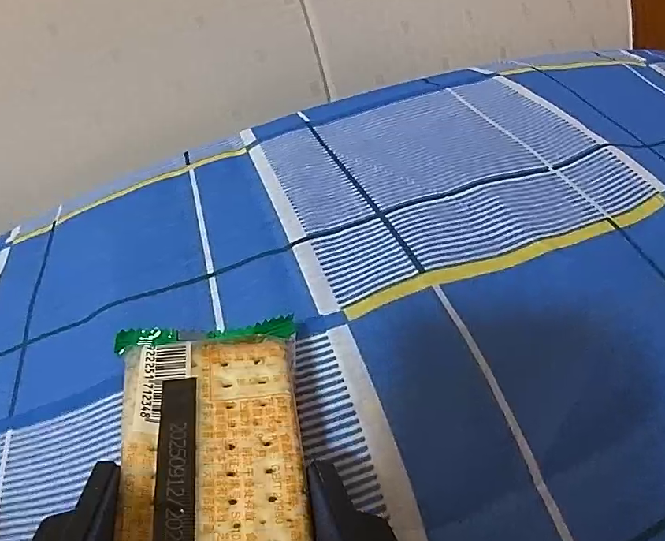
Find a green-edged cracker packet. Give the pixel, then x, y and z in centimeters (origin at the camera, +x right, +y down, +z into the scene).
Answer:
[216,490], at (-2.5, 5.0, 10.1)

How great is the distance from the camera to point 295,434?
117mm

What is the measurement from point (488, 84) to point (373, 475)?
0.881ft

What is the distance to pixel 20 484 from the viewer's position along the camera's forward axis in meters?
0.13

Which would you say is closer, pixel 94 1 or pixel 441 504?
pixel 441 504

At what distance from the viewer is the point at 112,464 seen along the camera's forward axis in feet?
0.33

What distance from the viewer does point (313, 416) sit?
143 mm

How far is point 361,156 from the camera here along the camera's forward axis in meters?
0.26

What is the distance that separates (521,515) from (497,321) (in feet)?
0.22

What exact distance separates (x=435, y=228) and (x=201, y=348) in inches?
4.42

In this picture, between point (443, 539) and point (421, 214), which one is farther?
point (421, 214)

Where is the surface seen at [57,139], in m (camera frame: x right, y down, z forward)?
(-0.193, -0.103, 0.306)

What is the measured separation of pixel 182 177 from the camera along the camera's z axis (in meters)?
0.28

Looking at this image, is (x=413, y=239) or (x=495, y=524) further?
(x=413, y=239)

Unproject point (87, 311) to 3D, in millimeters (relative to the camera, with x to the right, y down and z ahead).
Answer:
(-111, 17, 201)

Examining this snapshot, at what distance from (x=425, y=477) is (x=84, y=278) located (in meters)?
0.19

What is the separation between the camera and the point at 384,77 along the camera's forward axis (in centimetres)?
36.9

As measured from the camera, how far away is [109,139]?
12.71 inches
